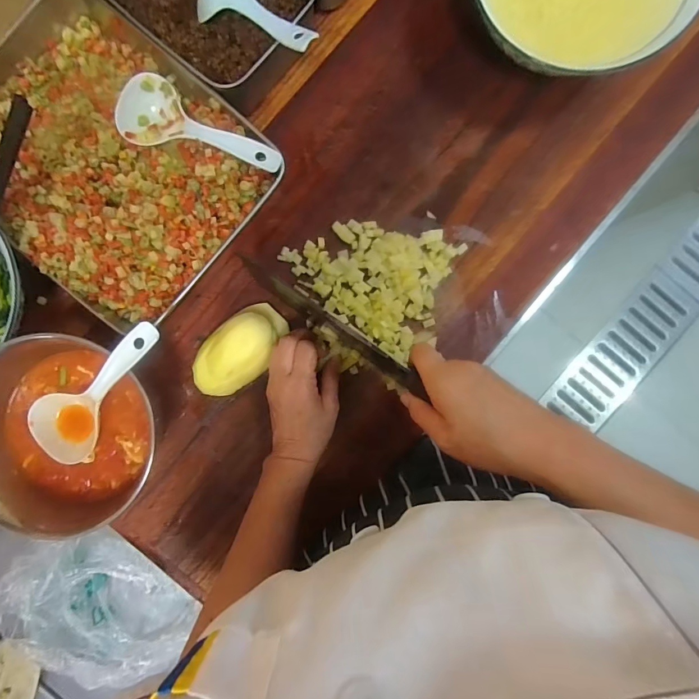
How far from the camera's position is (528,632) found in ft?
0.55

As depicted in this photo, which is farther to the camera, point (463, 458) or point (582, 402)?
point (582, 402)

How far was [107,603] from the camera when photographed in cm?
42.9

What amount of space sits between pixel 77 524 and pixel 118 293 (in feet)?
0.70

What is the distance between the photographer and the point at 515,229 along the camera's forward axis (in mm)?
464

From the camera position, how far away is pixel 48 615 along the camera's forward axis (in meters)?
0.38

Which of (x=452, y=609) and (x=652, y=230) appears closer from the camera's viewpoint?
(x=452, y=609)

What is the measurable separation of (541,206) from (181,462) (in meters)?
0.47

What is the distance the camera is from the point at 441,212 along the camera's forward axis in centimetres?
45.8

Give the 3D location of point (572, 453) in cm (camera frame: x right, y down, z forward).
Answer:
(14.8, 6.9, 29.0)

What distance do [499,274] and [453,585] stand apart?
353 mm

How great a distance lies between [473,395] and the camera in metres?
0.30

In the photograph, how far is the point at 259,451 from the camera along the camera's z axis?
44.1 cm

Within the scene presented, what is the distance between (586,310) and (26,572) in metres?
1.32

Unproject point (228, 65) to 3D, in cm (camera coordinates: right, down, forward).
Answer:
(-12.5, -29.0, 41.3)

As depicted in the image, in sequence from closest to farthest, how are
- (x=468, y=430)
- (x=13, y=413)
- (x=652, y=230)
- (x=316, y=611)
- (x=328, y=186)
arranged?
1. (x=316, y=611)
2. (x=468, y=430)
3. (x=13, y=413)
4. (x=328, y=186)
5. (x=652, y=230)

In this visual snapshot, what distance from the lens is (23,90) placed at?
390 mm

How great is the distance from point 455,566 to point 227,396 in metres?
0.29

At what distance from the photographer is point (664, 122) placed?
0.46 m

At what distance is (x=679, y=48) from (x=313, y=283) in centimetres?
44.9

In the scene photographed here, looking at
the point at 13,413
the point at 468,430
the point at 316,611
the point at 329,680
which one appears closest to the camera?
the point at 329,680

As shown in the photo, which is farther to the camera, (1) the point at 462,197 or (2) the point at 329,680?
(1) the point at 462,197

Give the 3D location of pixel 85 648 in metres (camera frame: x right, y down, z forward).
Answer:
(-0.267, 0.301, 0.400)
